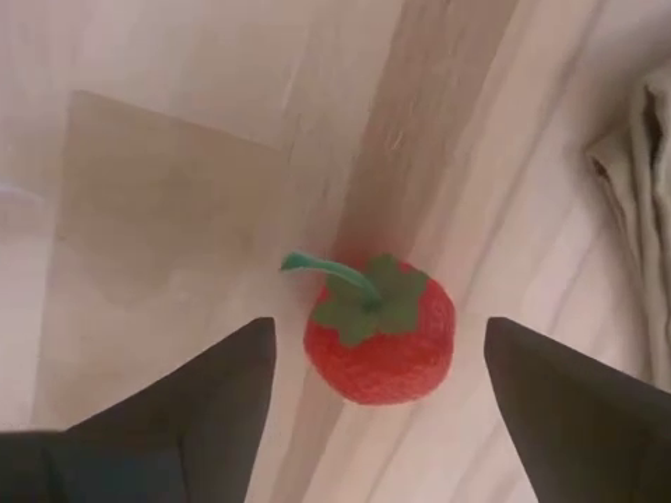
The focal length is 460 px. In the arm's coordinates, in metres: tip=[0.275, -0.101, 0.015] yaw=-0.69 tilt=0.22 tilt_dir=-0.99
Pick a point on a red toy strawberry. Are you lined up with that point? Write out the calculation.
Red toy strawberry: pixel (380, 323)
Where the gripper would land: (388, 331)
Offset right in the picture ~ -0.002 m
Offset up in the picture ~ 0.004 m
Picture right, in the arm's axes = (cos(yaw), sin(yaw)) = (cos(-0.69), sin(-0.69)) = (0.771, -0.637)
Picture up, in the arm's axes = (-sin(yaw), cos(yaw)) = (0.637, 0.771)
Move = offset right * picture right + offset up * picture up = -0.002 * (0.771, -0.637) + 0.004 * (0.637, 0.771) = (0.001, 0.004) m
Goal = tip + move = (0.275, -0.101) + (0.001, 0.004) = (0.276, -0.097) m
Distance to move = sqrt(0.001**2 + 0.004**2) = 0.004 m
Lined up (within 0.02 m)? 0.004 < 0.02, so yes
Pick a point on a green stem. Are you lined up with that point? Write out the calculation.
Green stem: pixel (322, 264)
Where the gripper would land: (388, 331)
Offset right in the picture ~ -0.015 m
Offset up in the picture ~ 0.018 m
Picture right, in the arm's axes = (cos(yaw), sin(yaw)) = (cos(-0.69), sin(-0.69)) = (0.771, -0.637)
Picture up, in the arm's axes = (-sin(yaw), cos(yaw)) = (0.637, 0.771)
Move = offset right * picture right + offset up * picture up = -0.015 * (0.771, -0.637) + 0.018 * (0.637, 0.771) = (0.000, 0.023) m
Goal = tip + move = (0.275, -0.101) + (0.000, 0.023) = (0.275, -0.078) m
Distance to move = sqrt(0.000**2 + 0.023**2) = 0.023 m
Lined up (within 0.02 m)? 0.023 >= 0.02, so no
